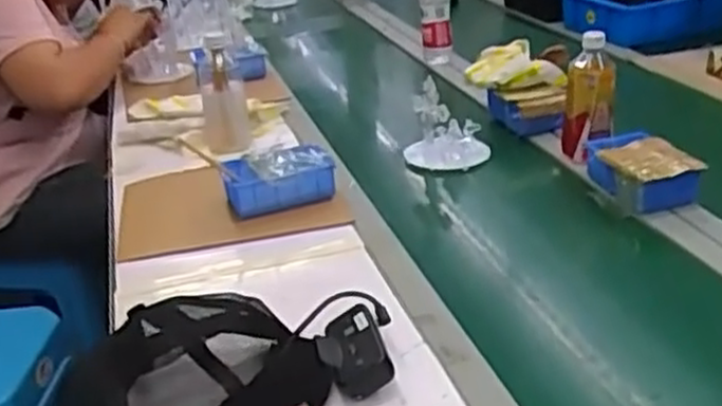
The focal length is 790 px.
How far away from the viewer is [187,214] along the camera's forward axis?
1.163 metres

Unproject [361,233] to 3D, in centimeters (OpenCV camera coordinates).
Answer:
(0.1, 3.9, 102.5)

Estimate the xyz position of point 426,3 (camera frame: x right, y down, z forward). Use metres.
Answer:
(0.137, -0.411, 1.647)

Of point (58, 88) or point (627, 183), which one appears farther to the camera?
point (58, 88)

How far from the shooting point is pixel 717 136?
1318 millimetres

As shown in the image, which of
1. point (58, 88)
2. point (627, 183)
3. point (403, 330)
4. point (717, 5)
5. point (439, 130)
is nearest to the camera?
point (403, 330)

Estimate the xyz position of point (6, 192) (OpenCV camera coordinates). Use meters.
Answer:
(-0.615, -0.016, 1.436)

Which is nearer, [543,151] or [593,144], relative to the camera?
[593,144]

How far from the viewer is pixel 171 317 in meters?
0.703

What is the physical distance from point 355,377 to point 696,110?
99.6cm

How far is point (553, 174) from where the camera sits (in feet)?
4.311

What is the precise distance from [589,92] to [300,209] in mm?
436

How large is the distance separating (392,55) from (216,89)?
792 millimetres

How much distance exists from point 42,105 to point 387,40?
86.3cm

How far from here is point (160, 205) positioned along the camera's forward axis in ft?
3.972

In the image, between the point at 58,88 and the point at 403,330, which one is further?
the point at 58,88

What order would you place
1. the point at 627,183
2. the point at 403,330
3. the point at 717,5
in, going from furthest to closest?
1. the point at 717,5
2. the point at 627,183
3. the point at 403,330

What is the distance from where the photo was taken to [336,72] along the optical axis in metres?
2.030

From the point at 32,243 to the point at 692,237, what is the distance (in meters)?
1.273

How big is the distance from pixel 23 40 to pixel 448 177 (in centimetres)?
80.6

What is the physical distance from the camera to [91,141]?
1676mm

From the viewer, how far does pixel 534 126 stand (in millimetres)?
1247

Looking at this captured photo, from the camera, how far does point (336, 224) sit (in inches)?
40.85
